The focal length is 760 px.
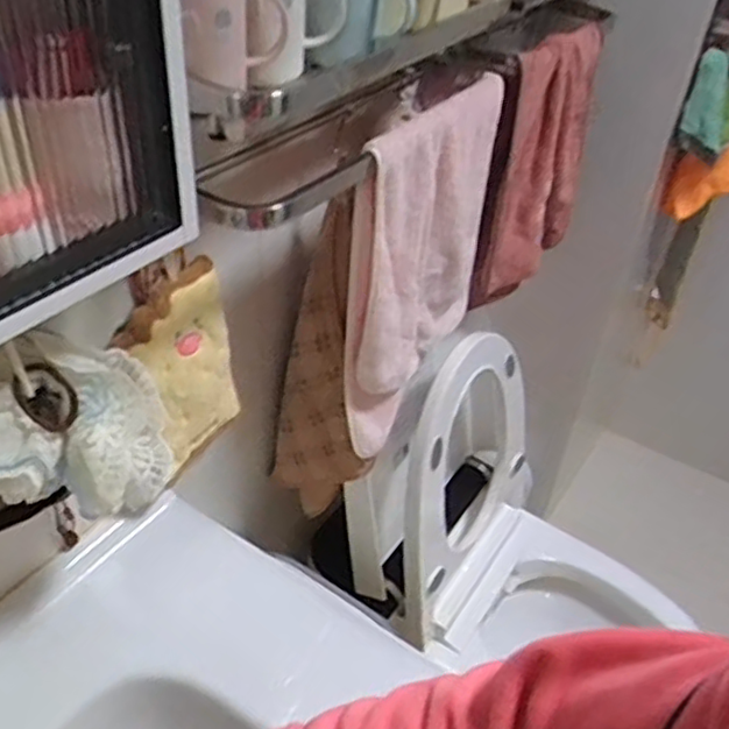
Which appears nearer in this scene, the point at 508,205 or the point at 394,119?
the point at 394,119

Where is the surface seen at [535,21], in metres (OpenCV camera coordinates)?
(0.247, -0.496, 1.096)

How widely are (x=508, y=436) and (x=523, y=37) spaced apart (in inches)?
25.93

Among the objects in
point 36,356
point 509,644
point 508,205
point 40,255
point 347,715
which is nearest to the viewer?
point 347,715

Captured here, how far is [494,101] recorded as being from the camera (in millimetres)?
867

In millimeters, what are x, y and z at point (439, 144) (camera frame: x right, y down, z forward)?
(78, -229, 792)

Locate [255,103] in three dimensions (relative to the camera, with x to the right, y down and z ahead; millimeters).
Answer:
(-82, -196, 569)

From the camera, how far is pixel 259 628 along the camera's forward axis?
0.801m

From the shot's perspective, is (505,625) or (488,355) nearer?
(488,355)

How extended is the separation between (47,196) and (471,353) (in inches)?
29.99

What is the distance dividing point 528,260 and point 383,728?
0.892m

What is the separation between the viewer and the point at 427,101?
0.985 meters

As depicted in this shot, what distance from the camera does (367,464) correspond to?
3.268 feet

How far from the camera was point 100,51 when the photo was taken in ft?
1.502

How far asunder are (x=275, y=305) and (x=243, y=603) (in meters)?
0.349

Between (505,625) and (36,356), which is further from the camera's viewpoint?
(505,625)

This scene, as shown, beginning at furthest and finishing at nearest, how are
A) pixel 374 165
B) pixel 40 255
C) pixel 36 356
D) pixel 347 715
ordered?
pixel 374 165 → pixel 36 356 → pixel 40 255 → pixel 347 715

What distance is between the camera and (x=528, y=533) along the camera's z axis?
4.467 feet

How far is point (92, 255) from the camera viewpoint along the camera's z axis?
51.0 centimetres

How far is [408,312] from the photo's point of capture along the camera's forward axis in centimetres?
88.2

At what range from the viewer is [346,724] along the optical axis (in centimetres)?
42.0

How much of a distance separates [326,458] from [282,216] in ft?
1.438

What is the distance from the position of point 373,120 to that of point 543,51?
0.746ft
